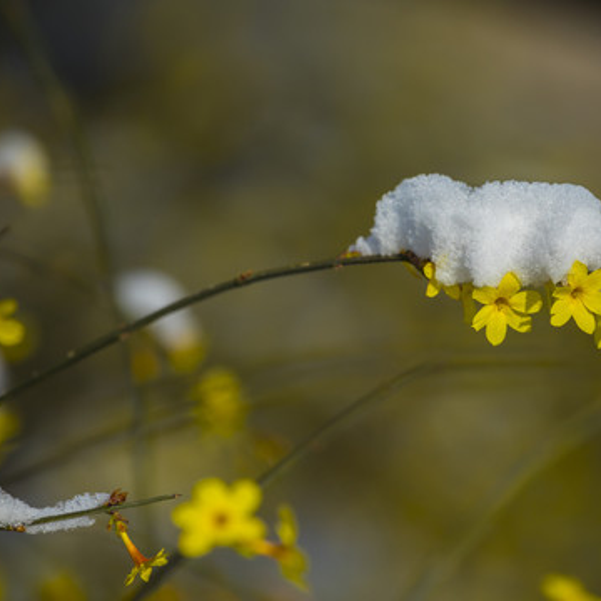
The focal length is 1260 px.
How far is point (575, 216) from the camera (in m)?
0.381
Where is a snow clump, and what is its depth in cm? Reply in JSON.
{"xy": [493, 231], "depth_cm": 37.6}
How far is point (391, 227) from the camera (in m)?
0.392
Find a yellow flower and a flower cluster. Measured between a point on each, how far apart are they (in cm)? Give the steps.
Yellow flower: at (219, 516), depth ≈ 36.6 cm
Flower cluster: at (528, 303), depth ≈ 38.0 cm
Difference in the image plane ≈ 11.0 cm
Depth difference = 38.0 − 36.6 = 1.4 cm
Straight-line distance = √(difference in the image plane² + depth difference²) = √(11.0² + 1.4²) = 11.1 cm
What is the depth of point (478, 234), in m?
0.373
